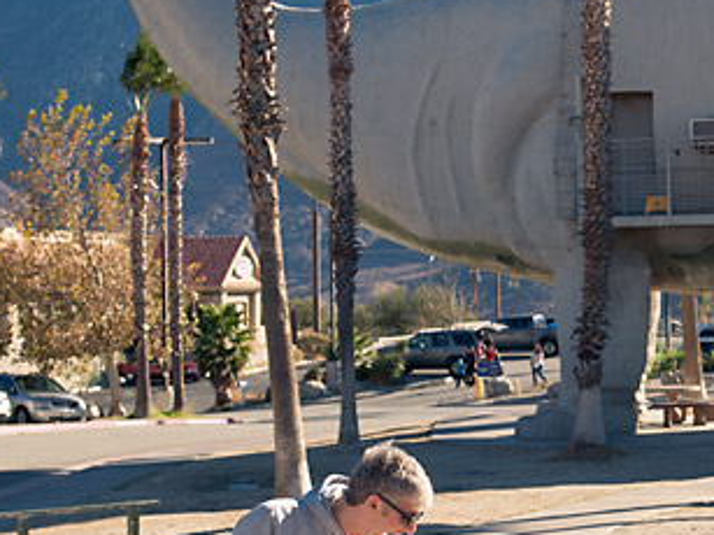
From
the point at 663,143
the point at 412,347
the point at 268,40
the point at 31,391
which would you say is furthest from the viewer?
the point at 412,347

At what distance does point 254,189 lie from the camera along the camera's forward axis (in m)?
16.4

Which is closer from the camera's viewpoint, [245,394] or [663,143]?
[663,143]

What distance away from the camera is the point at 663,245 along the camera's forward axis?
2428 cm

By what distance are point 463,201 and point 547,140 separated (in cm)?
163

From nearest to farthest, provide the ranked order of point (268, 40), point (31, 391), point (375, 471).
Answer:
point (375, 471) → point (268, 40) → point (31, 391)

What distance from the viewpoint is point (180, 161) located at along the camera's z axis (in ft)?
150

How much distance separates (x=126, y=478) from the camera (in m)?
23.5

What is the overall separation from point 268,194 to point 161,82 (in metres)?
26.6

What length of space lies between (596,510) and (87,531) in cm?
511

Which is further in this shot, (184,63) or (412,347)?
(412,347)

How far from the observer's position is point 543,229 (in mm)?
23704

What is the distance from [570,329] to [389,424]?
1170cm

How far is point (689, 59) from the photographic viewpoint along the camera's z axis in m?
23.7

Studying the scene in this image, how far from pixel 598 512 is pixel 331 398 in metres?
32.2

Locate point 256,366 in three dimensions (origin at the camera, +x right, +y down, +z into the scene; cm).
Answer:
(-433, 435, 7389)

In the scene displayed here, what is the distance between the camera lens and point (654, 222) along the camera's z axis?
23446 millimetres

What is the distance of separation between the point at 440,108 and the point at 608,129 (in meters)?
3.03

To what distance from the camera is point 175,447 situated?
100ft

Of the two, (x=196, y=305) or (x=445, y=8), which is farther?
(x=196, y=305)

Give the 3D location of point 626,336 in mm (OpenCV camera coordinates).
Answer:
(3941, 997, 24113)

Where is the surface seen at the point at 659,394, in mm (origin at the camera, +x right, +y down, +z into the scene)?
(5355, 2244, 29141)

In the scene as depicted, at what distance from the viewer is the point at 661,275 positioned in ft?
81.7
